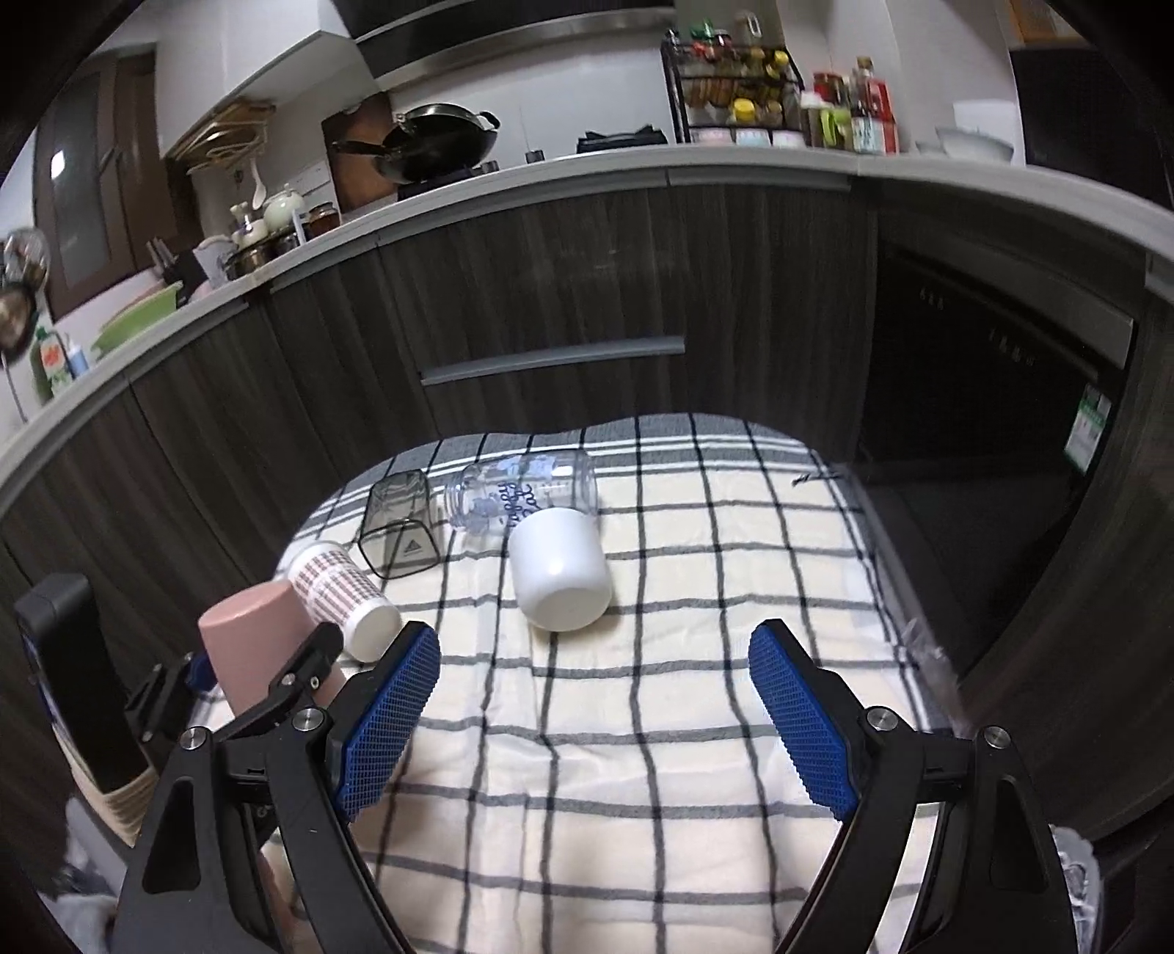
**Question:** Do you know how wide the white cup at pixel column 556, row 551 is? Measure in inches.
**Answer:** Around 2.5 in across.

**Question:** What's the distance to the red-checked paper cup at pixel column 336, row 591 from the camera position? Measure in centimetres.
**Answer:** The depth is 29.3 cm.

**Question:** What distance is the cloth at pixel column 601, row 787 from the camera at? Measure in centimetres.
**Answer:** 21.9 cm, roughly.

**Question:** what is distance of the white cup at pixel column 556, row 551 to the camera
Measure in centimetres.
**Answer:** 29.2 cm, roughly.

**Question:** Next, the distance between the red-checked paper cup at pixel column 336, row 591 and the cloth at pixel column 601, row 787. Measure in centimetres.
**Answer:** I'd say 23.0 cm.

